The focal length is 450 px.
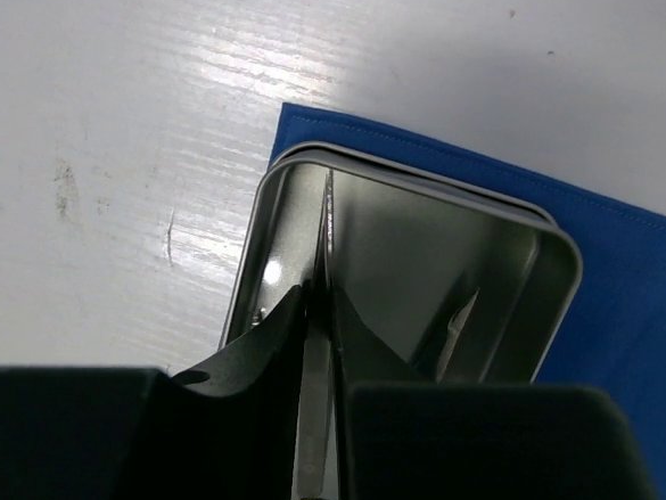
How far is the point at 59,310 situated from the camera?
16.8 centimetres

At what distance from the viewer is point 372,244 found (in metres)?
0.15

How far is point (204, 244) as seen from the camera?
15.4cm

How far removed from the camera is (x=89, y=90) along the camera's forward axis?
14.2cm

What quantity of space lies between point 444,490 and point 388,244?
11.8 cm

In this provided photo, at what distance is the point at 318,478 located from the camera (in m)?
0.17

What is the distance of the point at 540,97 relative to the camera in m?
0.13

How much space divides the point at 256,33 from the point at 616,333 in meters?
0.15

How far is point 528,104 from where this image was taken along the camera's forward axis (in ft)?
0.43

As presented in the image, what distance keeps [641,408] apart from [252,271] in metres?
0.14

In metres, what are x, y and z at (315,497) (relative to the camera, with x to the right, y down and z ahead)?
(-0.007, 0.099, 0.178)

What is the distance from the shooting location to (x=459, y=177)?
0.14 meters

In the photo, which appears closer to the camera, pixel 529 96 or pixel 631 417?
pixel 529 96

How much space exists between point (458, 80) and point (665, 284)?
0.09 metres

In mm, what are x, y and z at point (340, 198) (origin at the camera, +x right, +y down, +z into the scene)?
(3, -16, 143)

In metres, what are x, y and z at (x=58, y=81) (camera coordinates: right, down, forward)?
(-0.089, -0.054, 0.142)

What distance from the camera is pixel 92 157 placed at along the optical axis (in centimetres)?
14.8

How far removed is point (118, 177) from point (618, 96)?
0.16 metres

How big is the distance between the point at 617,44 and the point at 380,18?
68mm
